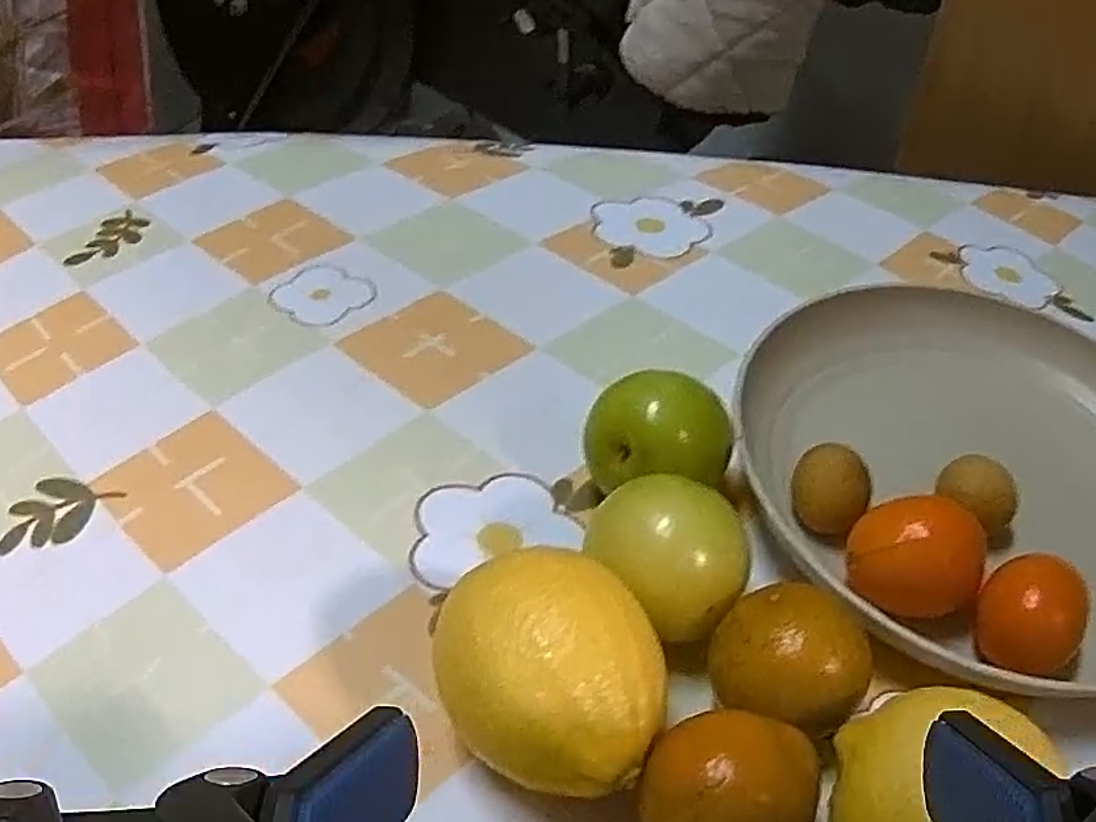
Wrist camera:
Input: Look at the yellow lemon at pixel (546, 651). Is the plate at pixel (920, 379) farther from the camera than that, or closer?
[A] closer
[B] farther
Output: B
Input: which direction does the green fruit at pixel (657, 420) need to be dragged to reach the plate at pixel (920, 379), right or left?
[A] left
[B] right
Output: B
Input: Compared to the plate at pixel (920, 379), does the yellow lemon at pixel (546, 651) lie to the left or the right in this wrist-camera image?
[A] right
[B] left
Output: B
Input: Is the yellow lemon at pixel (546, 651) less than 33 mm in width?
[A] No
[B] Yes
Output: A
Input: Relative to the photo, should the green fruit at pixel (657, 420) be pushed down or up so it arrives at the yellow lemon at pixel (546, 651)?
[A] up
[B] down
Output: B
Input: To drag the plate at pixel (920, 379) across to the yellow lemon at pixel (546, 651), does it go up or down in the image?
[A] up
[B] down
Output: B
